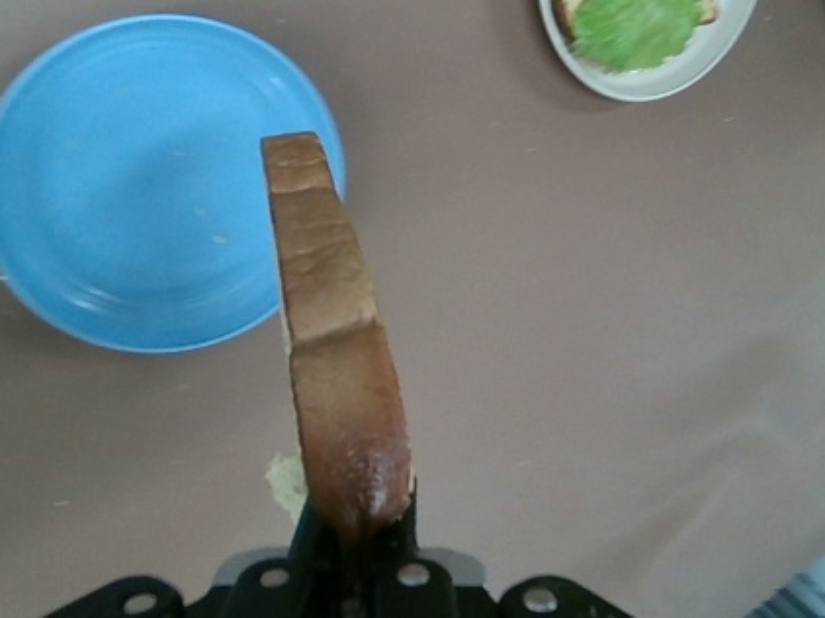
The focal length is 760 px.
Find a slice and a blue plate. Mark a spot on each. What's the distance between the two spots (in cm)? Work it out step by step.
Slice: pixel (345, 378), depth ~ 13.7 cm
Blue plate: pixel (118, 176), depth ~ 42.9 cm
Offset in the image plane ~ 16.4 cm
Depth offset = 42.9 - 13.7 = 29.2 cm
Straight-line distance = sqrt(offset in the image plane**2 + depth offset**2) = sqrt(16.4**2 + 29.2**2) = 33.5 cm
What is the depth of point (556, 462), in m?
0.675
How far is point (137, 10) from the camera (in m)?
0.409
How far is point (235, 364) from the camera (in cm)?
50.7
